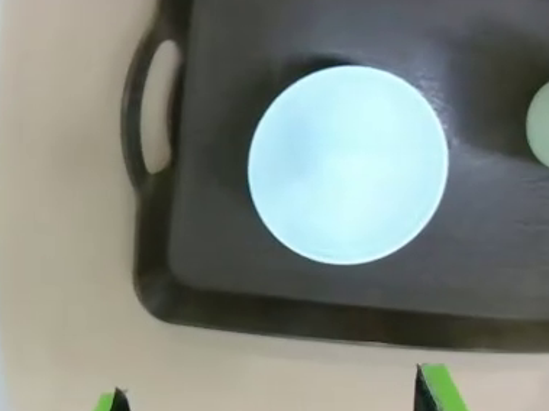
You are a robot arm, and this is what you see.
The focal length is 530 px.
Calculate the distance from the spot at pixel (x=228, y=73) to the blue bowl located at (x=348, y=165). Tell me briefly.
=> 0.095 meters
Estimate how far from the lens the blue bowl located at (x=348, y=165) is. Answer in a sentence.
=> That's 0.310 meters.
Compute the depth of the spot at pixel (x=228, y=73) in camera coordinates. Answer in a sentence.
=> It's 0.324 meters away.
